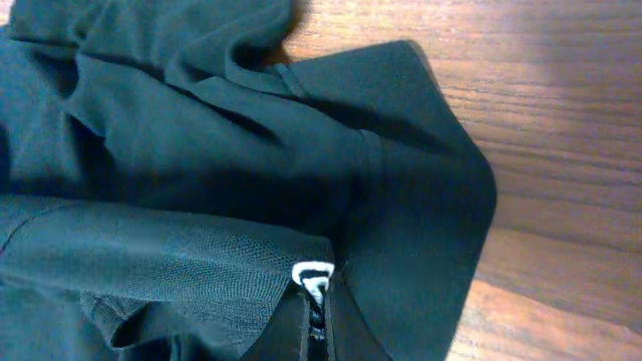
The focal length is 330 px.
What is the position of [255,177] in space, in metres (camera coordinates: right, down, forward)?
(-0.035, -0.001, 0.181)

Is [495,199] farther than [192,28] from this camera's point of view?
No

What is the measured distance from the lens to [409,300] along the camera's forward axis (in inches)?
6.11

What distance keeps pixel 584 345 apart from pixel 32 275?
0.852 feet

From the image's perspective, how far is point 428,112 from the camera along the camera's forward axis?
169 millimetres

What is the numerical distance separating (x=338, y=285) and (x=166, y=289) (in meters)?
0.097

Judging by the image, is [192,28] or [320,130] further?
[192,28]

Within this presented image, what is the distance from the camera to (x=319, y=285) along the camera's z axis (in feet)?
0.269

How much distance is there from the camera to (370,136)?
16.5 cm

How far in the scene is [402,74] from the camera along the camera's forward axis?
0.176m

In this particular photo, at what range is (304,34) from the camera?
200mm

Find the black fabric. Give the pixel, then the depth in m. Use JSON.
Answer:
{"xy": [201, 181], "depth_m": 0.189}

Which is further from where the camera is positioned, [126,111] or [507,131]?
[126,111]

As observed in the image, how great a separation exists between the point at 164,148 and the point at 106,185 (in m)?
0.050

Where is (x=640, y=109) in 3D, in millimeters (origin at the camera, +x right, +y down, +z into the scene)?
(146, -31, 146)

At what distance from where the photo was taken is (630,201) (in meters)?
0.141

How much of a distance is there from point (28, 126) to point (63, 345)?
0.156m

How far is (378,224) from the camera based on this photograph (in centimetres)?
16.4
